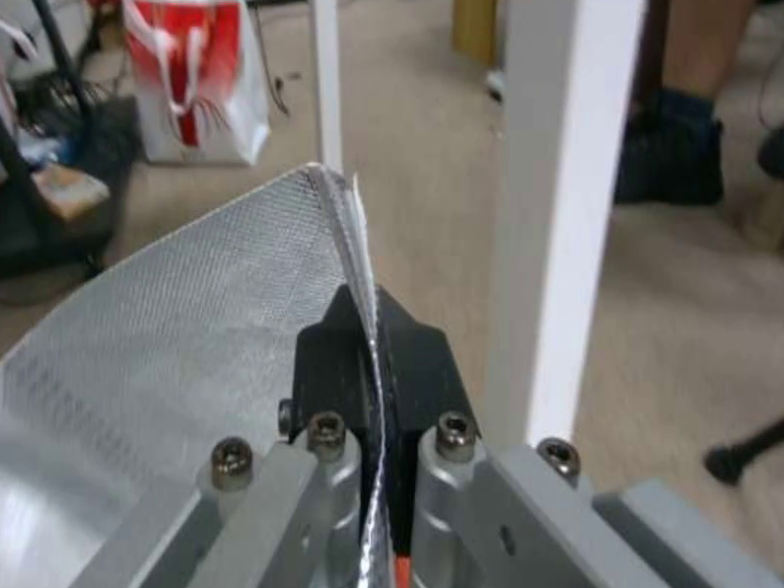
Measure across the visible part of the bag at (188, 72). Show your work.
Real size: about 30.6 cm
Edges: (135, 80), (261, 62)
Size in the image = sqrt((261 - 135)^2 + (80 - 62)^2) = 127 px
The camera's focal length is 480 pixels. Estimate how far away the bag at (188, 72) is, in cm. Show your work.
Distance from the camera = focal length * real size / size in the image = 480 * 30.6 / 127 = 115.7 cm
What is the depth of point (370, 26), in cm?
213.8
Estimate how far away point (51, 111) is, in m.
1.34
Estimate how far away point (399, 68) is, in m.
1.66
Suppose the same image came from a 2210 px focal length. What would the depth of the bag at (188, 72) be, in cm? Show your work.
Distance from the camera = focal length * real size / size in the image = 2210 * 30.6 / 127 = 532.5 cm
